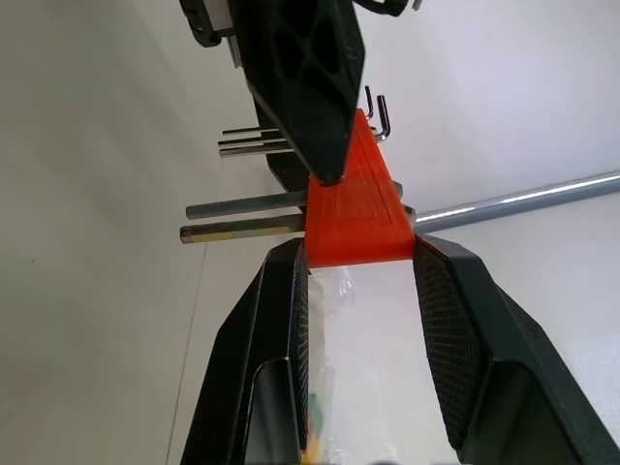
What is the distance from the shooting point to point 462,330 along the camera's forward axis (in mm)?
66

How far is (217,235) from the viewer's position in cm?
10.1

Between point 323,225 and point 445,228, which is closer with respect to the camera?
point 323,225

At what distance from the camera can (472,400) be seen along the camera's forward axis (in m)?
0.06

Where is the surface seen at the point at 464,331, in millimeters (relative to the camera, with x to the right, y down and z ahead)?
(27, 17, 65)

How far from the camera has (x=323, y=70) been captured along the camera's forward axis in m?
0.07

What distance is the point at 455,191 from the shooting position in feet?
2.75

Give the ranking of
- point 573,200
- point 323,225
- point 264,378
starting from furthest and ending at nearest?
point 573,200 → point 323,225 → point 264,378

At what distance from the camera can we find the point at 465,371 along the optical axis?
6.4cm

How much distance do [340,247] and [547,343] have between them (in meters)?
0.05

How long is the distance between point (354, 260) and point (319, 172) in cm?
2.5

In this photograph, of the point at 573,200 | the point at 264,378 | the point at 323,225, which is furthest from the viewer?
the point at 573,200

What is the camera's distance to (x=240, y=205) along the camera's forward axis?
103 millimetres

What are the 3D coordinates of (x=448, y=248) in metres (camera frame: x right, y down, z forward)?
(0.031, 0.004, 0.083)

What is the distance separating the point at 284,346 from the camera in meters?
0.06

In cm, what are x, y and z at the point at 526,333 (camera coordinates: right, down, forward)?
(3.5, 1.6, 6.1)

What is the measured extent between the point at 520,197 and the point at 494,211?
59mm

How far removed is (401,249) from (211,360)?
5.4 cm

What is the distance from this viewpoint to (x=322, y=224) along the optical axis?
0.319 feet

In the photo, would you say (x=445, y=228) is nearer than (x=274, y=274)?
No

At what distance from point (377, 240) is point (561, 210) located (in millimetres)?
830

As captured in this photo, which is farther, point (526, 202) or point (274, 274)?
point (526, 202)

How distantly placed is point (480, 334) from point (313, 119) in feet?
0.18
